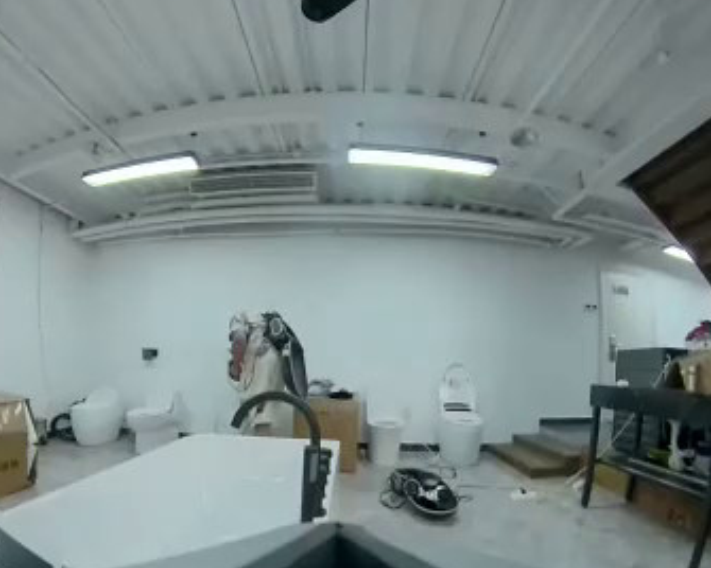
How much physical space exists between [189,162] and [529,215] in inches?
137.55

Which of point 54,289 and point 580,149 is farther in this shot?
point 54,289

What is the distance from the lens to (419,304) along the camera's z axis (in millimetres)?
3461

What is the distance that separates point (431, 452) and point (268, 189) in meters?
3.079

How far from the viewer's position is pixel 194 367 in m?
3.250

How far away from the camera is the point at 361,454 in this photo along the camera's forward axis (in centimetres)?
285.8

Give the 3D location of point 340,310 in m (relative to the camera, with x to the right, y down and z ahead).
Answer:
(-0.159, 0.276, 3.422)

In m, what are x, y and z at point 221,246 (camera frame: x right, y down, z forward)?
(-1.503, -0.464, 3.577)

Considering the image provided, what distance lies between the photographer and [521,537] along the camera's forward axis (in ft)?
4.224

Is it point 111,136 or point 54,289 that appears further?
point 54,289

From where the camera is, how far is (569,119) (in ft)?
7.385

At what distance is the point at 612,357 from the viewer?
3411mm

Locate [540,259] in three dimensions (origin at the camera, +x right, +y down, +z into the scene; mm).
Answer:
(2188, -372, 3649)

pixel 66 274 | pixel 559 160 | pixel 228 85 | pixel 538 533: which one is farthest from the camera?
pixel 66 274

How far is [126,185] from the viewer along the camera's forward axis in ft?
9.996

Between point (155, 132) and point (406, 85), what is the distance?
181.6 centimetres

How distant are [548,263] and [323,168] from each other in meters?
2.766

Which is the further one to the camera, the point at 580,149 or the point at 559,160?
the point at 559,160

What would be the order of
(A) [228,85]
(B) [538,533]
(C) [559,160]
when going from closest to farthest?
(B) [538,533]
(A) [228,85]
(C) [559,160]

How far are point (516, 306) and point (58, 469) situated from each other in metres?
4.857

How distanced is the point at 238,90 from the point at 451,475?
341.4 cm

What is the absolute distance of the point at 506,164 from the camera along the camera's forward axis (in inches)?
112.61

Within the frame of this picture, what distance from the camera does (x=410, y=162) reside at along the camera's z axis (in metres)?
2.478
